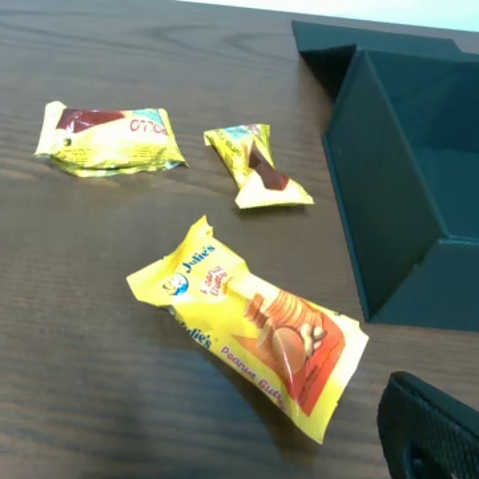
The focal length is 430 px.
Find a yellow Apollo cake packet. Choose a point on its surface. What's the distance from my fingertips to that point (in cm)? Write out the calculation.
Where the fingertips would meet: pixel (174, 393), depth ~ 9.5 cm
Yellow Apollo cake packet: pixel (97, 141), depth ~ 29.9 cm
Ahead = object depth - fingertip depth = 29.9 - 9.5 = 20.4 cm
Right of the fingertips ~ -5.5 cm
Down from the fingertips ~ -10.2 cm
Total distance = sqrt(ahead**2 + right**2 + down**2) = sqrt(20.4**2 + (-5.5)**2 + (-10.2)**2) = 23.5 cm
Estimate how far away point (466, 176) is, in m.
0.35
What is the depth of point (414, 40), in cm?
51.1
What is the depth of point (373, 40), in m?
0.50
